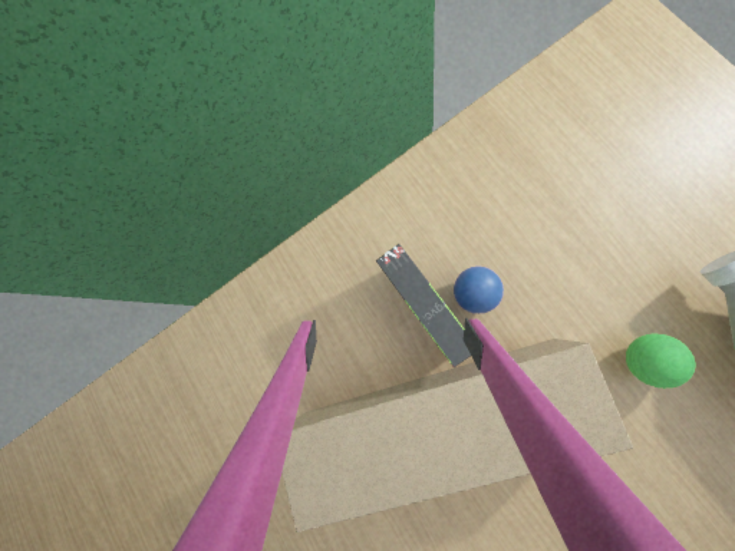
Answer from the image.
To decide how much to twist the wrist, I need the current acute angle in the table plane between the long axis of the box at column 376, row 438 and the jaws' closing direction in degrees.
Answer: 17
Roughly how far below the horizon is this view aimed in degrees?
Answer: 77
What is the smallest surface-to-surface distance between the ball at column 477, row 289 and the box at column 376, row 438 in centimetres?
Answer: 4.0
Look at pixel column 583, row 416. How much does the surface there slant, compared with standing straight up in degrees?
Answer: 90
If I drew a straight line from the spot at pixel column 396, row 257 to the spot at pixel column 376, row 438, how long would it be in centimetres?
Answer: 13.9
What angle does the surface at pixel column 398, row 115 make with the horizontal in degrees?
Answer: 90
